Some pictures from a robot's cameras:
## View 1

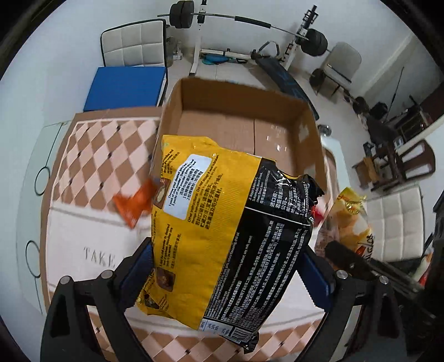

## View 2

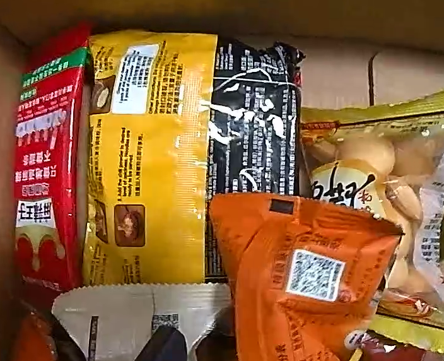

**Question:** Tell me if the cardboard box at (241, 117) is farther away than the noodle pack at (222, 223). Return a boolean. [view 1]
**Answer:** true

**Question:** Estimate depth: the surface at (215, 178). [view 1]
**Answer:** 9.0 cm

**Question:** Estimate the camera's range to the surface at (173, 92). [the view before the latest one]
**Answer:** 31.2 cm

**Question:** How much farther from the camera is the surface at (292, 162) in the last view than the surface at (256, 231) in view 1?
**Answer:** 8.3 cm

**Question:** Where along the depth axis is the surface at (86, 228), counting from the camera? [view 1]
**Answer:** 30.2 cm

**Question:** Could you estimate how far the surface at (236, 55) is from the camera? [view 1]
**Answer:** 151.6 cm

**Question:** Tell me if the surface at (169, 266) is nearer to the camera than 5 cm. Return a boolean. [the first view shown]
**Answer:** false

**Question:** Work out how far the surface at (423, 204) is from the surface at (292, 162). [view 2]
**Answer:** 6.2 cm

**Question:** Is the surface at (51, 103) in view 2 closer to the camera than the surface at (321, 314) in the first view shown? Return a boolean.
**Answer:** true

